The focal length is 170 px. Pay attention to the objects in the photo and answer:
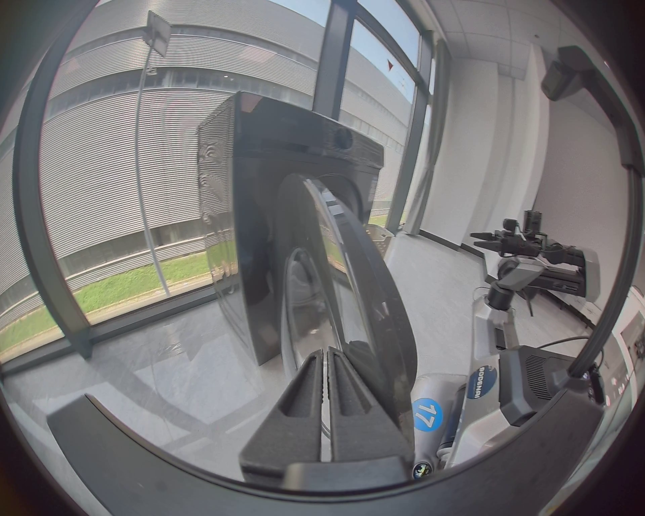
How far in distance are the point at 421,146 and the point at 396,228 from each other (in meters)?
1.233

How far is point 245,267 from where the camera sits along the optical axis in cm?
39.7

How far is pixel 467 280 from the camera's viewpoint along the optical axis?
4.956ft

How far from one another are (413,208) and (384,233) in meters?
1.461

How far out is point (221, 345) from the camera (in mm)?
680

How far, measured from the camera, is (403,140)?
68.47 inches

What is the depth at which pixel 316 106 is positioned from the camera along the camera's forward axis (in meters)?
0.858

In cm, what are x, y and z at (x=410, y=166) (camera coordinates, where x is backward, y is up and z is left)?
(-194.1, 117.1, -113.5)

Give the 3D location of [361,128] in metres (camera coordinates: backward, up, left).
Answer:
(-1.178, 1.030, -0.319)

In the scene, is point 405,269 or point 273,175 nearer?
point 273,175

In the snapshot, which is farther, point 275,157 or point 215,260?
point 215,260

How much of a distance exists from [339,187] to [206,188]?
396 millimetres

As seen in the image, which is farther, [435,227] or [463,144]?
[435,227]

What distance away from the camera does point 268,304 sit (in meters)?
0.506

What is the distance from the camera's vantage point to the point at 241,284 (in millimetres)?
412

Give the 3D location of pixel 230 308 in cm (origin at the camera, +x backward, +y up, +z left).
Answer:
(-59.6, -19.1, 34.2)

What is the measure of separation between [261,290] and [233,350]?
447 millimetres

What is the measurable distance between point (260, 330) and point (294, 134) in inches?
21.96

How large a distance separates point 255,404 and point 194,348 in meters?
0.381

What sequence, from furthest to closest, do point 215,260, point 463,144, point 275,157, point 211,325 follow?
point 463,144 → point 211,325 → point 215,260 → point 275,157

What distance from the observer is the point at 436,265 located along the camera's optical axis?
5.616 ft

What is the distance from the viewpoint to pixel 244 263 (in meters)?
0.393

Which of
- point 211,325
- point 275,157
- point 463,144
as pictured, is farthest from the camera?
point 463,144
